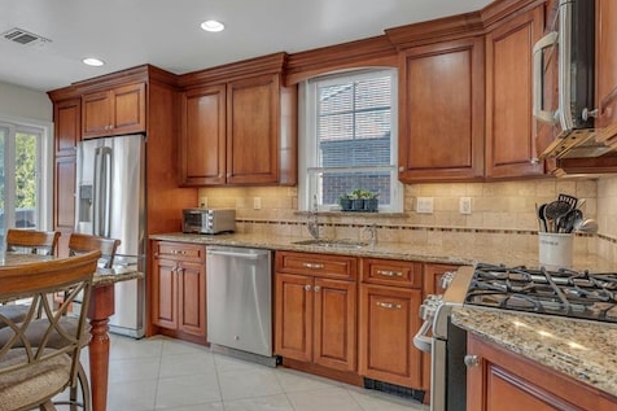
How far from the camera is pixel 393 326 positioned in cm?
254

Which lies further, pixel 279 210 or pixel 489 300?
pixel 279 210

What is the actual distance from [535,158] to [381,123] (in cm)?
128

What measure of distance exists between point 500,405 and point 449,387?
0.29m

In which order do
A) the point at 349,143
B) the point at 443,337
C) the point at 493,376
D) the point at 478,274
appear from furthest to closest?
the point at 349,143 → the point at 478,274 → the point at 443,337 → the point at 493,376

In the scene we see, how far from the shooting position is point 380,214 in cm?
318

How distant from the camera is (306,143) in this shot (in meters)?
3.53

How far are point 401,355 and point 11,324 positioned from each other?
2061mm

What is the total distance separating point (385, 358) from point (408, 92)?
1.78 metres

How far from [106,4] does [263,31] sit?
3.33 feet

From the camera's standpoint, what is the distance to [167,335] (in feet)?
11.8

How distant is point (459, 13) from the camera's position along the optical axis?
2.59 meters

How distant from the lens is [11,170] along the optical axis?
408cm

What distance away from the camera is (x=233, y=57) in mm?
3356

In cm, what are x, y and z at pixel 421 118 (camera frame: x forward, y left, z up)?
(280, -77, 59)

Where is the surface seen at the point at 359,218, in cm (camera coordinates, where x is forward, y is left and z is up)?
(331, -41, -11)

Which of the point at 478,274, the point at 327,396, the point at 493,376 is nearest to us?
the point at 493,376

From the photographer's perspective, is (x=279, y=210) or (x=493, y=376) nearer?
(x=493, y=376)

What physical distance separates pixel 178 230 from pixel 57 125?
1.94 metres

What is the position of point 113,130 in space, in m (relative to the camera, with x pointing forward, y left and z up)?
(3.75, 1.88, 0.72)

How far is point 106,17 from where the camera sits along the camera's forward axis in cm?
254

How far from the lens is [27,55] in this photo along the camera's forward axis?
3.17m

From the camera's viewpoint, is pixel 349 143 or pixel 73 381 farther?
pixel 349 143
